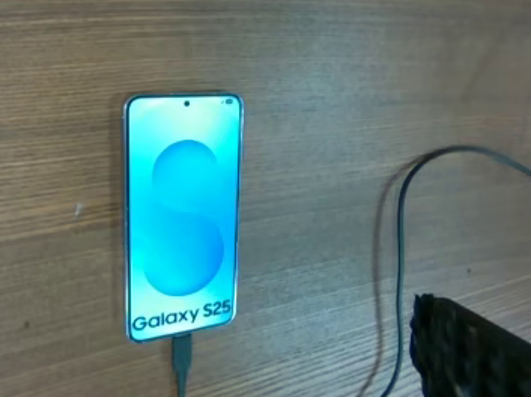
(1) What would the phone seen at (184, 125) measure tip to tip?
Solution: Roughly 14.4 cm.
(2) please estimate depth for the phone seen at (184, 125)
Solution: Roughly 27.3 cm.
